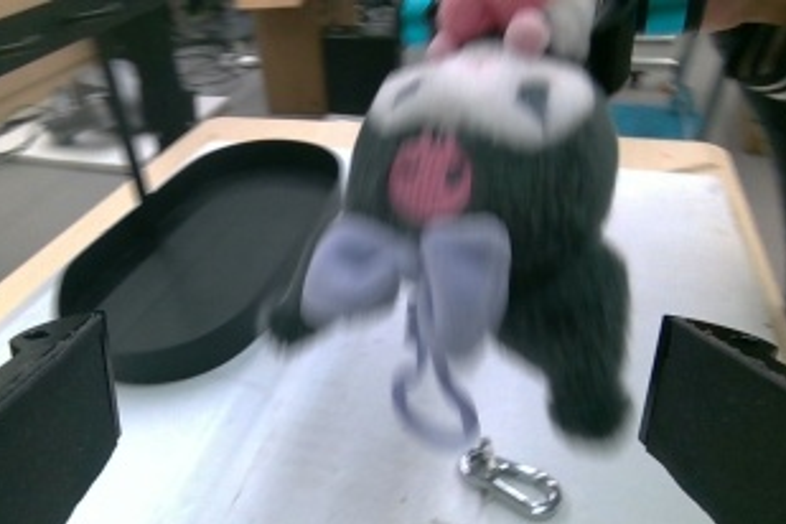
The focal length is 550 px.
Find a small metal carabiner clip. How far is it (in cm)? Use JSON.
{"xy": [489, 471], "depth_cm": 27.0}
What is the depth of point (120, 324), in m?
0.39
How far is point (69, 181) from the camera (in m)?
2.07
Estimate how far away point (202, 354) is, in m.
0.34
